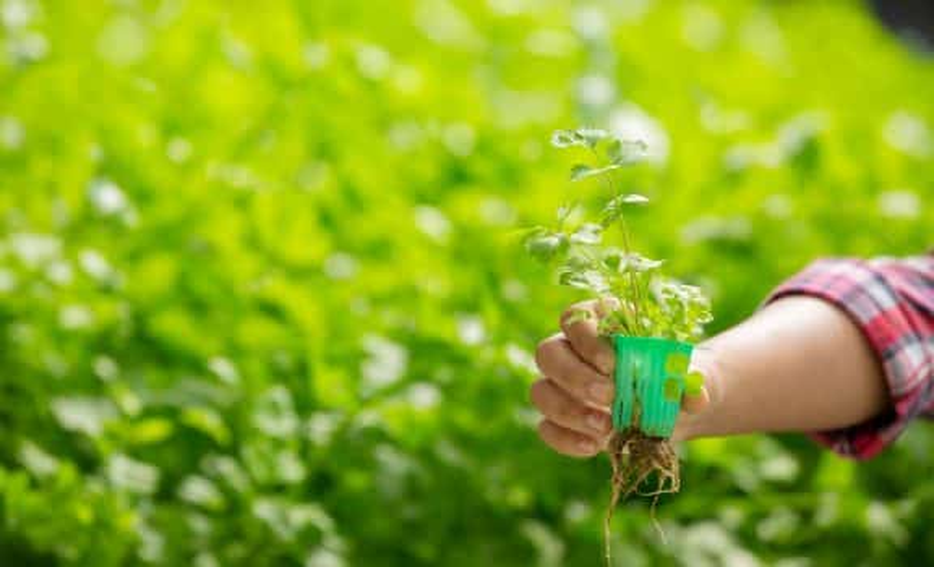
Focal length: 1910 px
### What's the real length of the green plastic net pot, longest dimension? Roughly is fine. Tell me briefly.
around 5 centimeters

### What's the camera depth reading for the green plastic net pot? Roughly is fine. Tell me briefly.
106 centimeters, roughly.

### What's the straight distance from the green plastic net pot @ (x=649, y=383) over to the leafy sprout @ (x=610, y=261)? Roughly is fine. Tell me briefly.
Looks like 7 centimeters.

